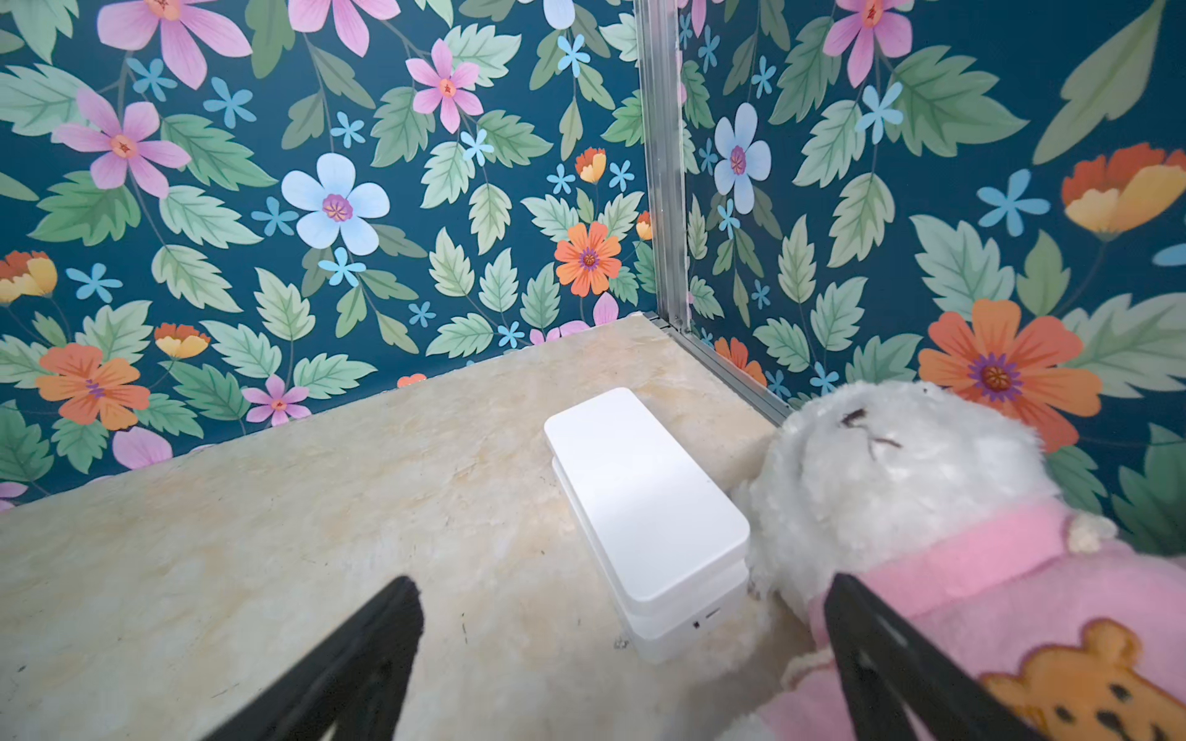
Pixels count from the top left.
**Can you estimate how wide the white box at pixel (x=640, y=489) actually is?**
7.3 cm

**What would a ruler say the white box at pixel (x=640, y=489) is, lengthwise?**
15.2 cm

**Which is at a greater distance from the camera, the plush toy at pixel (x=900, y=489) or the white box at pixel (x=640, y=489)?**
The white box

